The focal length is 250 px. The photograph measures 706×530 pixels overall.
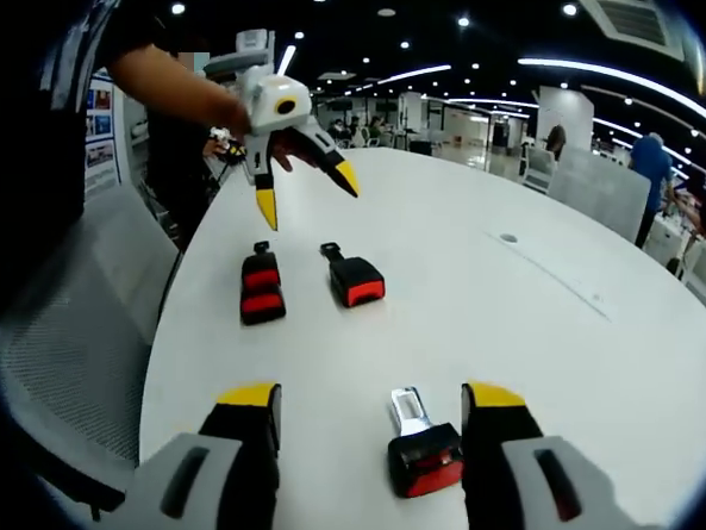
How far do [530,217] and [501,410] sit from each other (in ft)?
2.158

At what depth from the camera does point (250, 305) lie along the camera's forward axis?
252 mm

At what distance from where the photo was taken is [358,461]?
0.456 ft

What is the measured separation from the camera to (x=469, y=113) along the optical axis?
4.969 m

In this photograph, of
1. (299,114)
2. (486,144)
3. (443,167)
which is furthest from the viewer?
(486,144)

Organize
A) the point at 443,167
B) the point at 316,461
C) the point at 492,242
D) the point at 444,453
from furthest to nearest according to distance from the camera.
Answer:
the point at 443,167 > the point at 492,242 > the point at 316,461 > the point at 444,453

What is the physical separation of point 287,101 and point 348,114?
21.963ft

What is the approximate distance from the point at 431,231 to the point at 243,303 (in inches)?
13.74

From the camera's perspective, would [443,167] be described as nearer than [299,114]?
No

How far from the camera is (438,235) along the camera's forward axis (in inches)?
17.26

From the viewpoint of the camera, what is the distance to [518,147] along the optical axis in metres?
4.345

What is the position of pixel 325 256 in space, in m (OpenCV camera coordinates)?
(-0.042, -0.013, 0.383)

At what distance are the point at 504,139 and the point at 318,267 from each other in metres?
6.340

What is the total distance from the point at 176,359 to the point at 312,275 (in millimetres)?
207

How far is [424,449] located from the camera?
119mm

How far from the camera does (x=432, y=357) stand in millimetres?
217

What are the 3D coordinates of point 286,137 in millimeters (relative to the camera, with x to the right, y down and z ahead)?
(-89, -168, 295)

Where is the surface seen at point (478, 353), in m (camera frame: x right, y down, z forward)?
(0.123, 0.086, 0.216)

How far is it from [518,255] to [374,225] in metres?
0.275

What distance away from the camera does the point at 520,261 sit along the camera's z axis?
1.179 feet

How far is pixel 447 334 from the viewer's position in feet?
0.793

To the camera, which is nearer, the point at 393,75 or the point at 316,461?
the point at 316,461

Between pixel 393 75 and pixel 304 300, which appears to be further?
pixel 393 75
